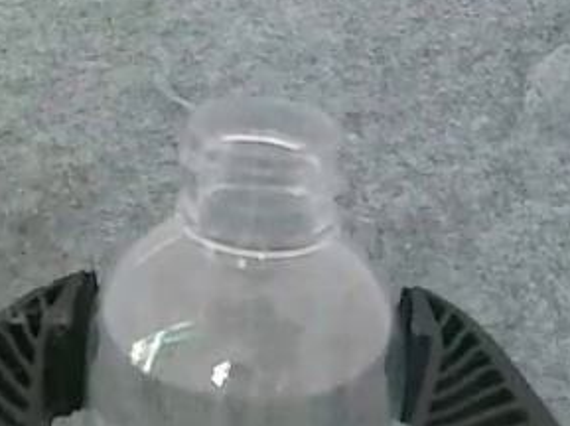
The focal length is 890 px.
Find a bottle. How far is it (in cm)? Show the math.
Pixel: (243, 385)
Endpoints: (90, 356), (399, 360)
Size in the image = √((399 - 90)² + (360 - 356)²) = 309 px
True size ≈ 4.3 cm
Depth = focal length · true size / size in the image = 890 · 4.3 / 309 = 12.4 cm
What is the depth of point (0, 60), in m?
0.40
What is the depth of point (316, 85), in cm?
38.9
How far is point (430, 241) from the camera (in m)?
0.34
